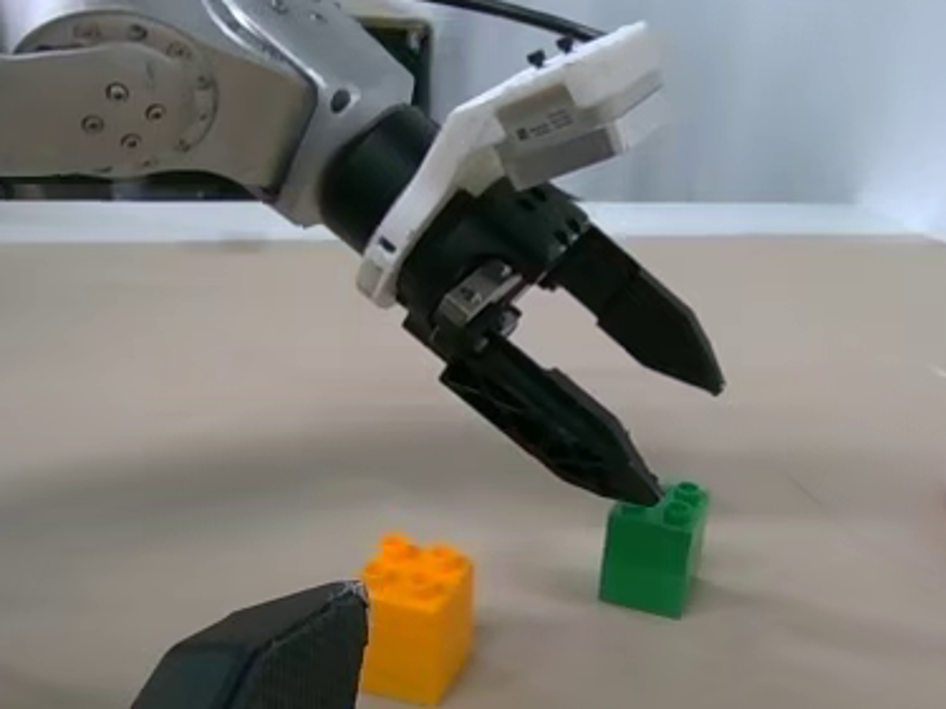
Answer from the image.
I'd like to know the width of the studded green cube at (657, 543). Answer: 3.2 cm
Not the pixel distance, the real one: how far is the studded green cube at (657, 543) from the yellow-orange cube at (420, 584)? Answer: 8.9 cm
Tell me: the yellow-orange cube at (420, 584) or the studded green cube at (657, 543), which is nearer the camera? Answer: The yellow-orange cube
